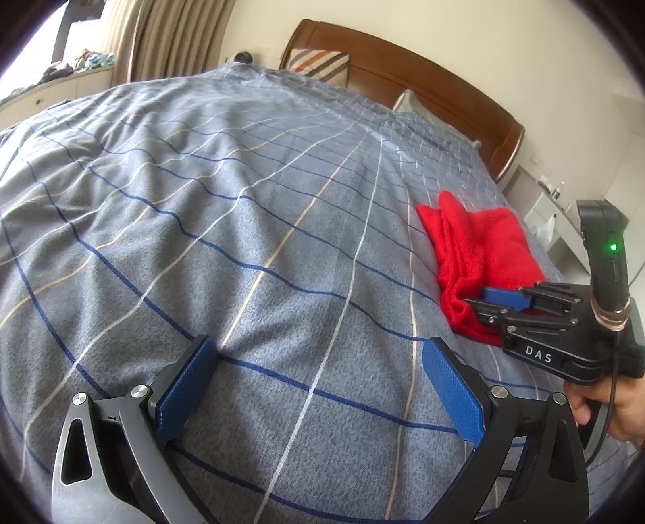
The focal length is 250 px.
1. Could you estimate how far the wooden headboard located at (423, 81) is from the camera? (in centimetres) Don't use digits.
one hundred twenty-two centimetres
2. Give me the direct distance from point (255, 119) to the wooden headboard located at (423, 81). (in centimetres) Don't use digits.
one hundred fifty-seven centimetres
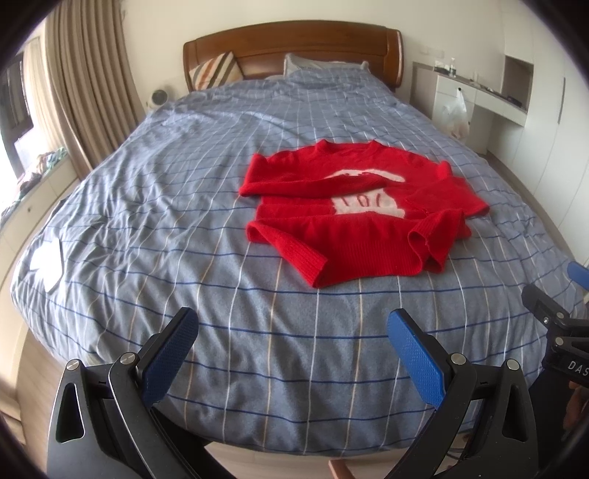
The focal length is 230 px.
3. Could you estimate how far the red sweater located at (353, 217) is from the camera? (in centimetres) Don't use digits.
twenty-nine centimetres
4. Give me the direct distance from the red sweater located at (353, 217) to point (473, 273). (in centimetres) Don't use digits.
twenty-one centimetres
